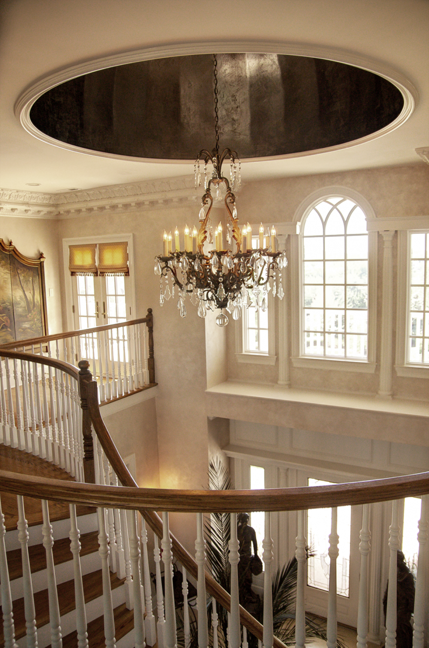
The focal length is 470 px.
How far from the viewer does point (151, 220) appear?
679 centimetres

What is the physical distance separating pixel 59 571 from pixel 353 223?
16.5ft

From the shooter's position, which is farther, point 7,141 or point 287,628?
point 7,141

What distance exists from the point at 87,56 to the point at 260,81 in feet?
6.82

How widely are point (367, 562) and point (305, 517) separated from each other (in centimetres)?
23

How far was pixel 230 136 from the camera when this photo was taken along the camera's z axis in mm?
4453

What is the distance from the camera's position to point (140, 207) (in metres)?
6.85

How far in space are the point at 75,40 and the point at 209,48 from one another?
659mm

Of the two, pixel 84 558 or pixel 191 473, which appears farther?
pixel 191 473

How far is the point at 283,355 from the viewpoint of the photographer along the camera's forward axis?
6.55m

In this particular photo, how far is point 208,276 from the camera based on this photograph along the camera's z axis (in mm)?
2967

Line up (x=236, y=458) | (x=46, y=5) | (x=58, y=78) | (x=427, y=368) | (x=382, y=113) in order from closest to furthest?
(x=46, y=5) → (x=58, y=78) → (x=382, y=113) → (x=427, y=368) → (x=236, y=458)

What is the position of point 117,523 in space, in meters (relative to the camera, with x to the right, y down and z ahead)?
(-0.59, 1.20, 2.82)

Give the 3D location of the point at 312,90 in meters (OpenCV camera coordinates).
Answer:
(0.84, -2.01, 4.03)

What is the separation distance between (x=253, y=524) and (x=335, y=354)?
8.51 feet

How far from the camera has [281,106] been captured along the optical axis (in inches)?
165

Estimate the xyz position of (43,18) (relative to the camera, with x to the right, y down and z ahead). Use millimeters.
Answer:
(-754, -1345, 2061)

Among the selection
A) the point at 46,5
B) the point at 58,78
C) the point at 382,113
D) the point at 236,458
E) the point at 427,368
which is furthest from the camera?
the point at 236,458

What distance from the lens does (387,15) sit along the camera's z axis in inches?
82.6

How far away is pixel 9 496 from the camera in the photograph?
11.6 ft

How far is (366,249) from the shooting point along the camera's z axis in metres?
5.96

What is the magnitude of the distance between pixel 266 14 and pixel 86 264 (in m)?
6.14
